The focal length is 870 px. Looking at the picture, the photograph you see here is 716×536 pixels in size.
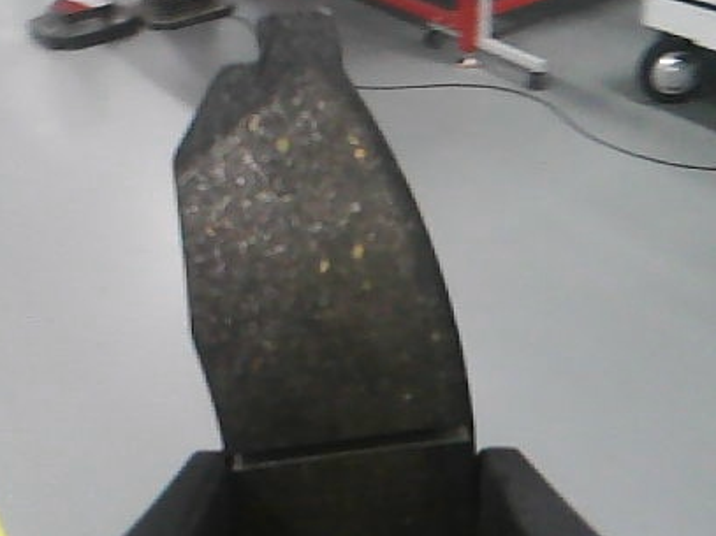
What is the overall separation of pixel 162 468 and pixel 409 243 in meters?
1.435

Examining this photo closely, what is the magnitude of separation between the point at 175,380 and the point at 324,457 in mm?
1597

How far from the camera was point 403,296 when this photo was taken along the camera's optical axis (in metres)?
0.114

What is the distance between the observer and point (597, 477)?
1412 millimetres

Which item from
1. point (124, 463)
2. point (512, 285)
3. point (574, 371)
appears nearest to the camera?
point (124, 463)

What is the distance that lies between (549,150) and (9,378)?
1469 mm

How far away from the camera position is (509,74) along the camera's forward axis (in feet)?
9.037

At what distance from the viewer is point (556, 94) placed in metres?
2.638

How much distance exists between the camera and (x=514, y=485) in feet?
0.347

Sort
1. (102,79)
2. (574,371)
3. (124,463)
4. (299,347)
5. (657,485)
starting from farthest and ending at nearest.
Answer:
(102,79), (574,371), (124,463), (657,485), (299,347)

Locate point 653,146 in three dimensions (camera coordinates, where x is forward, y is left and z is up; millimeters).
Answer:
(2324, -784, 322)

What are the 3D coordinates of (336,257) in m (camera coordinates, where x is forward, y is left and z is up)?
(0.113, 0.003, 0.001)

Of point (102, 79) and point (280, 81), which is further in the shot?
point (102, 79)

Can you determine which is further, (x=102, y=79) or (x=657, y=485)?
(x=102, y=79)

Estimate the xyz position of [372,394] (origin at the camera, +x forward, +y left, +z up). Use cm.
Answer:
(11.2, -0.2, -1.6)

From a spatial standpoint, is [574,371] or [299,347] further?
[574,371]

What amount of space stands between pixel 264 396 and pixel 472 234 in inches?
76.80

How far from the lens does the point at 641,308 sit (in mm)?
1771

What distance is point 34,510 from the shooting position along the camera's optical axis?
1.412 m

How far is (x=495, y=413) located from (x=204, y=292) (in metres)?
1.479

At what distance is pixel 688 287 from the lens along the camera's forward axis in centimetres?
181.7

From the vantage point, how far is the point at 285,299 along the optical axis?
11.3cm

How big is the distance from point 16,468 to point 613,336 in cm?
112.7
